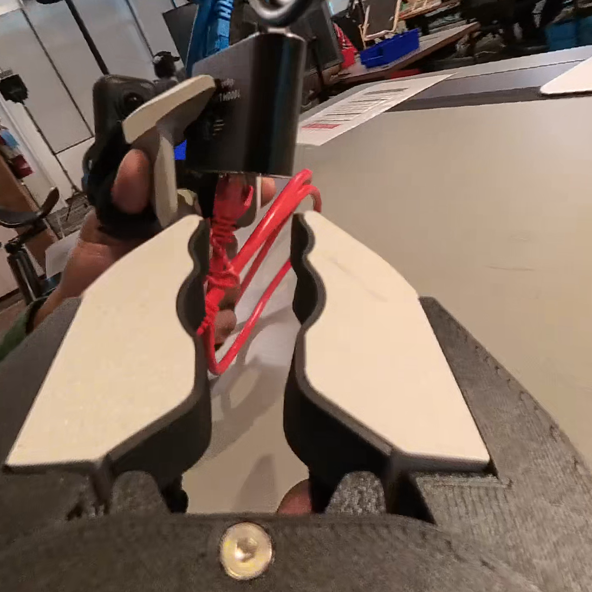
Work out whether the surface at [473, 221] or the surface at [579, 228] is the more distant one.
surface at [473, 221]
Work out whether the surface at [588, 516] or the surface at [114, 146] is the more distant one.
surface at [114, 146]
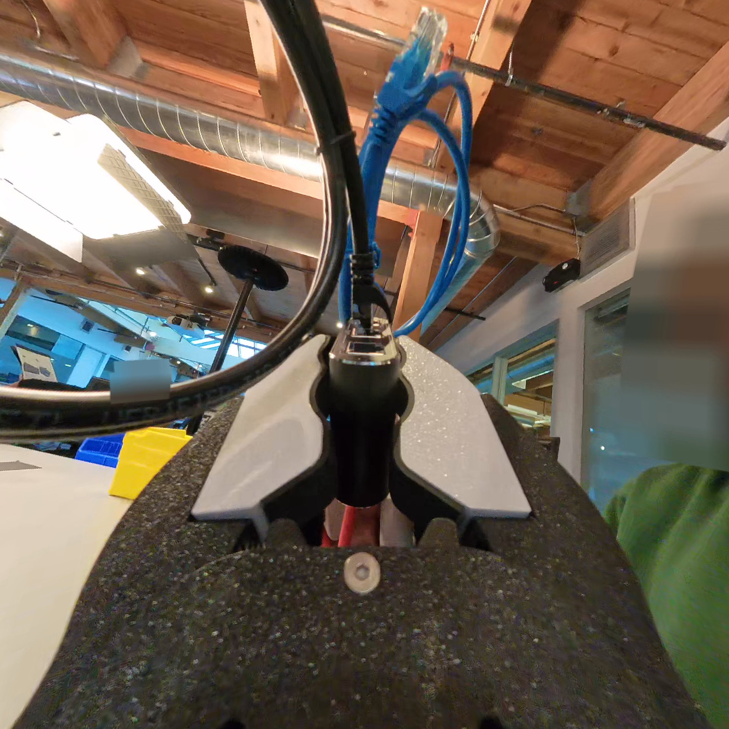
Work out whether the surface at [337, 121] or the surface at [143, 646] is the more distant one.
surface at [337, 121]
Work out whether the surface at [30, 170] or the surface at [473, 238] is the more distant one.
surface at [473, 238]
